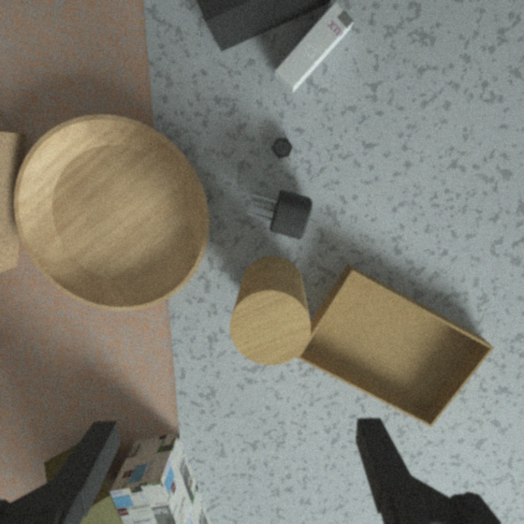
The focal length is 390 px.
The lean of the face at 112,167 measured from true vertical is 90°.
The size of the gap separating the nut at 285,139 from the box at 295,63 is 2.9 centimeters.
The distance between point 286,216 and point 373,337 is 12.5 centimeters.
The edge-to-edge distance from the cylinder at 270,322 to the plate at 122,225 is 3.2 centimeters.
